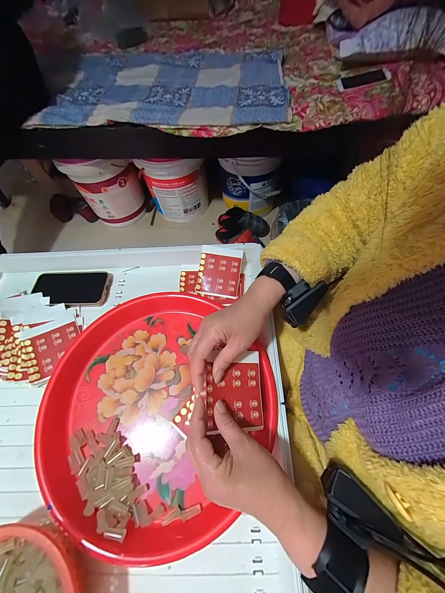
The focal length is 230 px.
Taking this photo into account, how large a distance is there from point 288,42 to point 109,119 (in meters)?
0.760

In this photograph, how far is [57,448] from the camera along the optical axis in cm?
34.3

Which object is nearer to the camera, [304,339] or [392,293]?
[392,293]

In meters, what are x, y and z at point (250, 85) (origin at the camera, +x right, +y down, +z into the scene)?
(0.090, -0.675, 0.714)

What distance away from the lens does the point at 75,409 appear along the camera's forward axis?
0.371 meters

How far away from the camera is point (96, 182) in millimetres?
1007

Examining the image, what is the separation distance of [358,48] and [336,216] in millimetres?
722

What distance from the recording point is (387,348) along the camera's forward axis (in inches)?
7.84

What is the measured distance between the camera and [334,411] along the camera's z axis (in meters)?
0.283

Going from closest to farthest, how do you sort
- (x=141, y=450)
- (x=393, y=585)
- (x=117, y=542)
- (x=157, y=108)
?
(x=393, y=585)
(x=117, y=542)
(x=141, y=450)
(x=157, y=108)

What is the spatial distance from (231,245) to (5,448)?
485 mm

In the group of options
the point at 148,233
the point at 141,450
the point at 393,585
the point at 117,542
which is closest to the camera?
the point at 393,585

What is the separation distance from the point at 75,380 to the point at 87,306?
5.42 inches

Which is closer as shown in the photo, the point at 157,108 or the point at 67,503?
the point at 67,503

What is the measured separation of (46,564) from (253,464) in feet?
0.814

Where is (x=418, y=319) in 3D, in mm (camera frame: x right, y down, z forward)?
(154, 18, 182)

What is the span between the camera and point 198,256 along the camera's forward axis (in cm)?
47.1

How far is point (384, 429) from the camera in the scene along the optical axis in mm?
190

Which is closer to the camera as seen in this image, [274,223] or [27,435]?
[27,435]

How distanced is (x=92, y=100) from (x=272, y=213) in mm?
855

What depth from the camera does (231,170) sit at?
3.069ft

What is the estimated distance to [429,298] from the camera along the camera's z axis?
18.1 centimetres

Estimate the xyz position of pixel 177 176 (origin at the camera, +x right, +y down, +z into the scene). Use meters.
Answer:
(-0.190, -0.507, 0.958)
